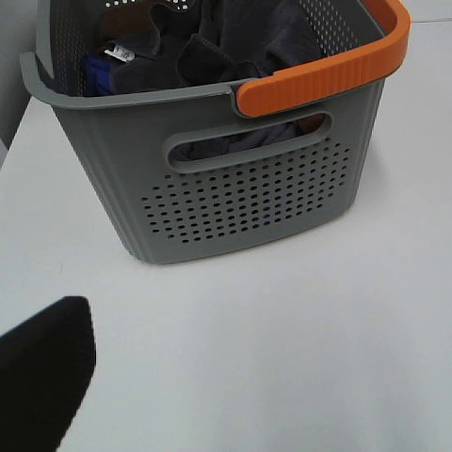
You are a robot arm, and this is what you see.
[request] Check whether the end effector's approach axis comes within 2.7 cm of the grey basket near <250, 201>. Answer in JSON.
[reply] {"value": false}
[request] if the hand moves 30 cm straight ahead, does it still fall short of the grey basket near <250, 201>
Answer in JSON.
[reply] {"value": false}
